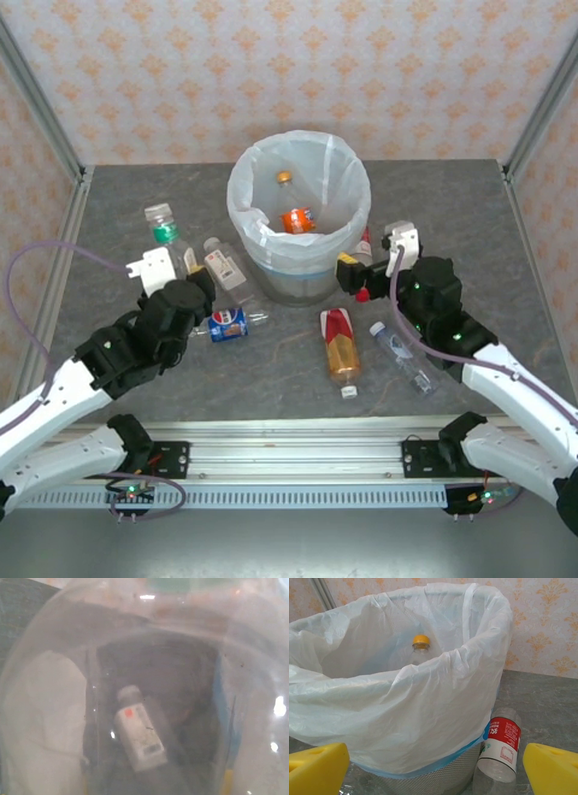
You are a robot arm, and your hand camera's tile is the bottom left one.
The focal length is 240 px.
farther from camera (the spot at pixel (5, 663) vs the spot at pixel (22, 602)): spot at pixel (22, 602)
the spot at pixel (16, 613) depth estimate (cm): 49.6
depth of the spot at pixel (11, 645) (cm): 43.9
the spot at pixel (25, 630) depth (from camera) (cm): 47.4
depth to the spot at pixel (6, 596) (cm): 52.1
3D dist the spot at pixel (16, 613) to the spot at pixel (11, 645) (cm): 9.6
